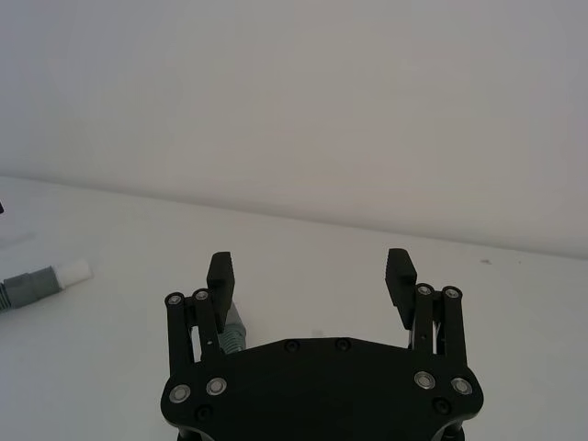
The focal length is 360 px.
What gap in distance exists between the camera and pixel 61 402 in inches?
9.68

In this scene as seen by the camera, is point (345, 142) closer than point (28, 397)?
No

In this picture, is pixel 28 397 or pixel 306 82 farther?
pixel 306 82

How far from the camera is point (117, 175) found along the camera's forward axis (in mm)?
524

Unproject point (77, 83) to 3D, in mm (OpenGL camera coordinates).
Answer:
(-279, 176, -458)

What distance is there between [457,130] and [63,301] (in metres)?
0.411

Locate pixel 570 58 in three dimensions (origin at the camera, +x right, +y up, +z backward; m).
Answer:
(0.240, 0.142, -0.313)

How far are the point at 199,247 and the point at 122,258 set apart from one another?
8.0 cm

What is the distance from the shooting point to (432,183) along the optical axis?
40.4 centimetres

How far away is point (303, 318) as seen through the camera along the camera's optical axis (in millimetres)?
333

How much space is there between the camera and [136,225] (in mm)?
432

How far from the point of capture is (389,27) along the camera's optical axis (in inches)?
13.32

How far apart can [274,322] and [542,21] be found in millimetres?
351

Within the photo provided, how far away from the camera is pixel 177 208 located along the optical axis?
469mm

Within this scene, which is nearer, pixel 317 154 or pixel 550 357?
pixel 550 357

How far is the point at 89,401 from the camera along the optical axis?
0.248 m

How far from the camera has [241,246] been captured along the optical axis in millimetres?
415

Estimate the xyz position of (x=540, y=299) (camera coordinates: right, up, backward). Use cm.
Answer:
(22.8, -7.4, -33.3)

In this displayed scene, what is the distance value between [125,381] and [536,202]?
431 millimetres

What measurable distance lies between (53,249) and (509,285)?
474 mm

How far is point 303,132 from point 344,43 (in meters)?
0.108
